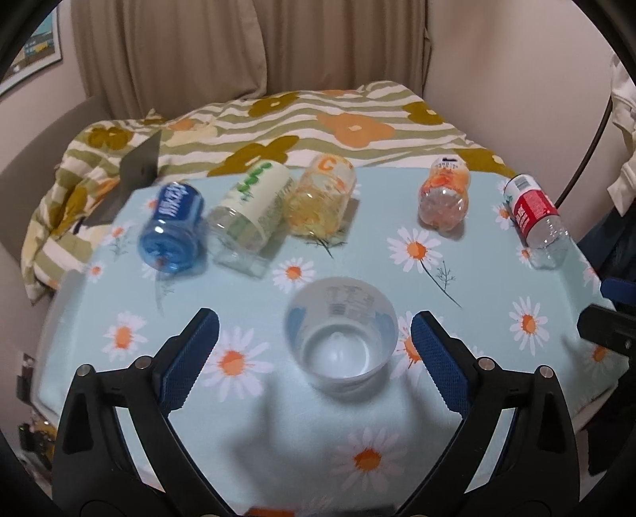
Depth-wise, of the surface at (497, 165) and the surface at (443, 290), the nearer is the surface at (443, 290).
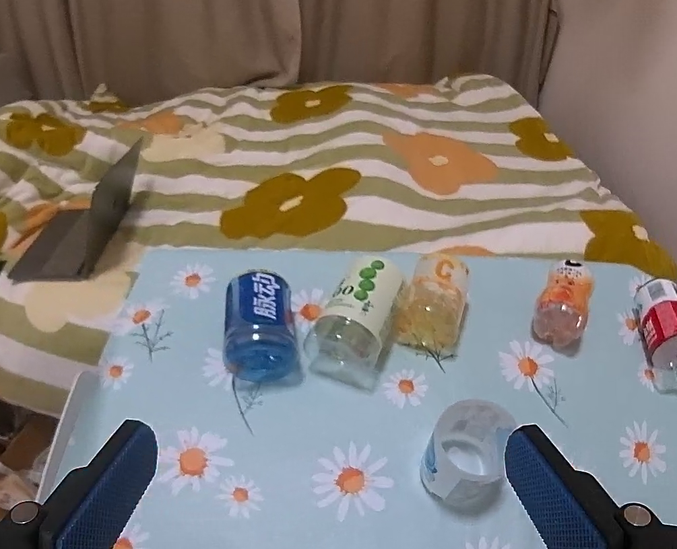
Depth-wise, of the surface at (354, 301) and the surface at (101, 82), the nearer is the surface at (354, 301).
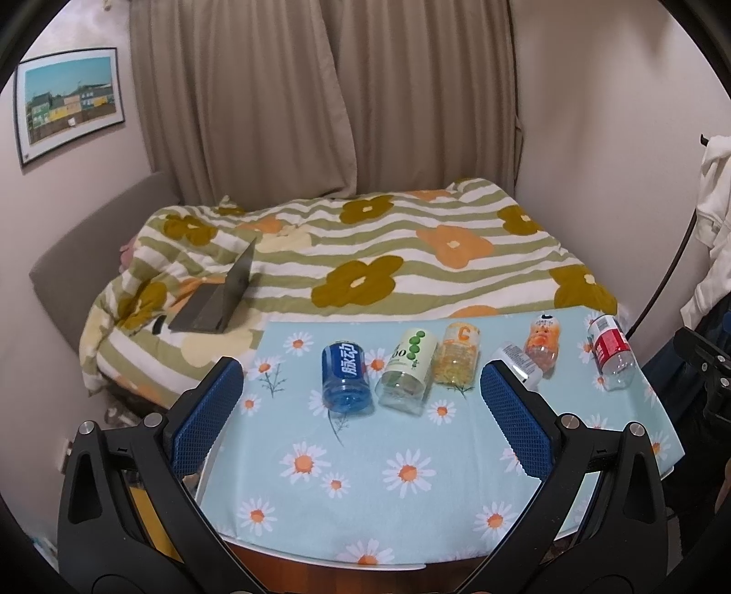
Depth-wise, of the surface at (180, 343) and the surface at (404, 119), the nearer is the surface at (180, 343).
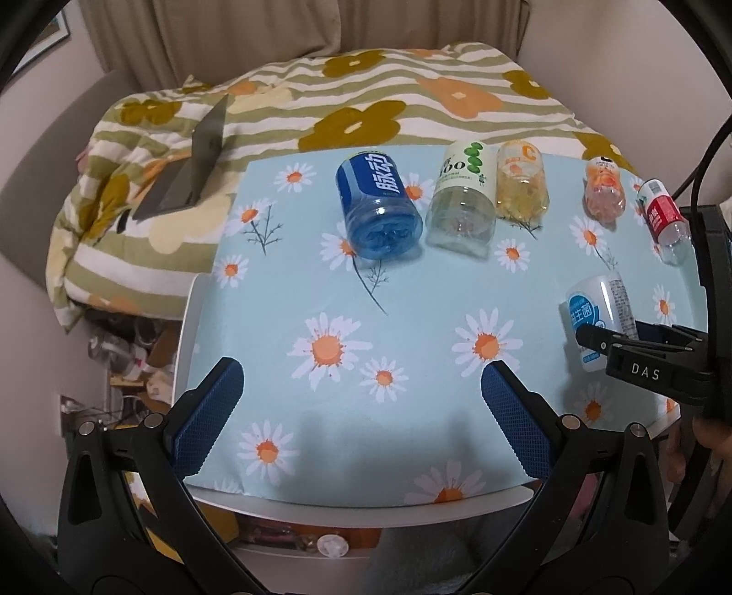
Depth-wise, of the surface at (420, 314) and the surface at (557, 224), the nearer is the surface at (420, 314).
